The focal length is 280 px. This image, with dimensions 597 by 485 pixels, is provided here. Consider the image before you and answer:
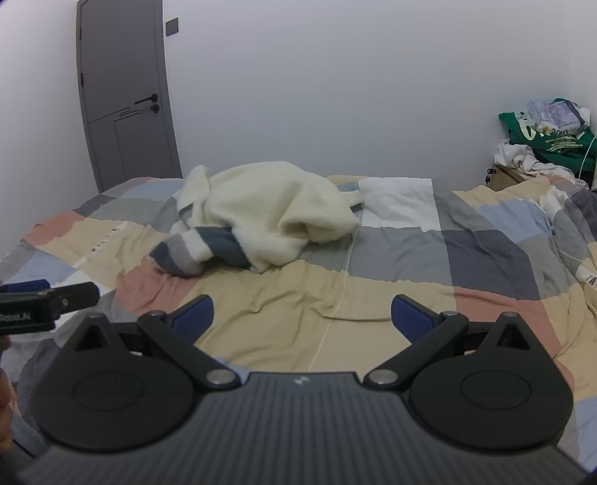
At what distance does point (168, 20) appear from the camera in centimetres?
101.4

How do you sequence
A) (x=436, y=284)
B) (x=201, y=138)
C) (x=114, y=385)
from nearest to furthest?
(x=114, y=385)
(x=436, y=284)
(x=201, y=138)

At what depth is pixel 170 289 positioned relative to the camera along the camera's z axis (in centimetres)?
42.4

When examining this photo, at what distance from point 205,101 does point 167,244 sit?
107.8 centimetres

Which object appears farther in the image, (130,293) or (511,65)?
(511,65)

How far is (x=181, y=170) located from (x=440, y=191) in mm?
1398

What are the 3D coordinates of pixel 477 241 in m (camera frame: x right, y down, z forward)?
(0.311, 0.012, 0.431)

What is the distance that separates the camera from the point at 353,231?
0.484 meters

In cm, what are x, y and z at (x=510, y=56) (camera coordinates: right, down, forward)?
(88.0, -76.4, 74.0)

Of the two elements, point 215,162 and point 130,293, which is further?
point 215,162

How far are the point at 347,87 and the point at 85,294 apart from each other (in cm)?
116.7

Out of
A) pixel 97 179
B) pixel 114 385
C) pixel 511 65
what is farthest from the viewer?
pixel 97 179

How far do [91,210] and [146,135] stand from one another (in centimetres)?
86.3

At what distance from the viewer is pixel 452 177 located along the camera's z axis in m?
1.099

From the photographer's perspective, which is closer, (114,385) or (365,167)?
(114,385)

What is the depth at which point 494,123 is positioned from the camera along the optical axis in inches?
36.20

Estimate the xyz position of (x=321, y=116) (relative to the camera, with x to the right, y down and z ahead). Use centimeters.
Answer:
(7.0, -52.1, 113.8)

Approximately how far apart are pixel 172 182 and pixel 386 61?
973 millimetres

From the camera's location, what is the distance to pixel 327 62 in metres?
1.008

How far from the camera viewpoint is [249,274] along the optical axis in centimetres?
44.5

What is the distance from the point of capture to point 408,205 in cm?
55.2

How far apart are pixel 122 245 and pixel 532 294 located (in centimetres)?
81.3

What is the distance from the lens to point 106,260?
480mm
